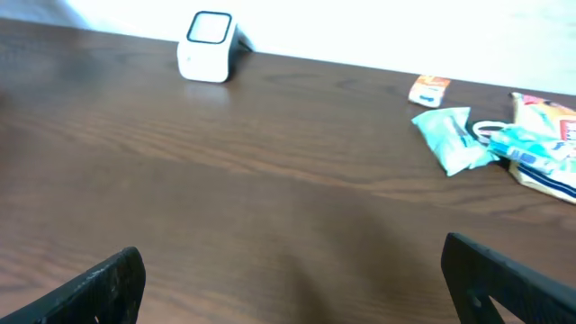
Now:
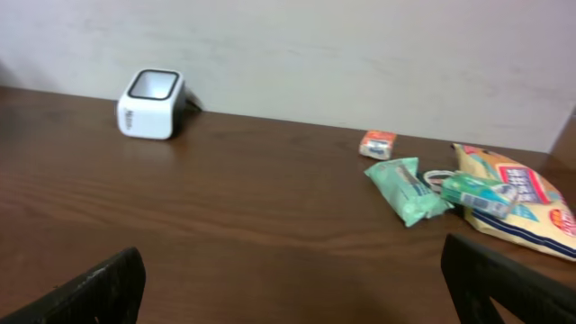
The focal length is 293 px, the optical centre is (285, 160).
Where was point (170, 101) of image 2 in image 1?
[225, 44]
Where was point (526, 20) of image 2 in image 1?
out of view
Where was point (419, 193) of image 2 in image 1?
[465, 145]
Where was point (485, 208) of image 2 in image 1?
[532, 163]
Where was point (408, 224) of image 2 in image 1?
[449, 173]
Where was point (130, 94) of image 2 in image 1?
[188, 38]
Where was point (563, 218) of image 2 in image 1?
out of view
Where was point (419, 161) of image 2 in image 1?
[471, 110]
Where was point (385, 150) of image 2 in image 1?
[436, 98]
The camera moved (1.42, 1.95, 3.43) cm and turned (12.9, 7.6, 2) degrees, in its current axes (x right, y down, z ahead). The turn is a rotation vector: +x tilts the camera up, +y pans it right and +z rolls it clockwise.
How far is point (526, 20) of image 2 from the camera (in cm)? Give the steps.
In image 1: out of view, so can't triangulate
Estimated depth ≈ 49.9 cm
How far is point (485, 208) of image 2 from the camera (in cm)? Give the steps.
In image 1: (532, 163)
Lens distortion: small
Corrected for the turn = (532, 163) rotated by (-12.9, -7.6, -2) degrees = (478, 219)
Shift in y = 219 − 208 = 11 px
Pixels from centre = 219 − 160 = 59 px
Depth = (focal length × move down − pixels from centre × move ahead) ÷ shift = (293 × 1.95 − 59 × 3.43) ÷ 11 = (571.35 − 202.37) ÷ 11 = 368.98 ÷ 11 = 33.5 cm
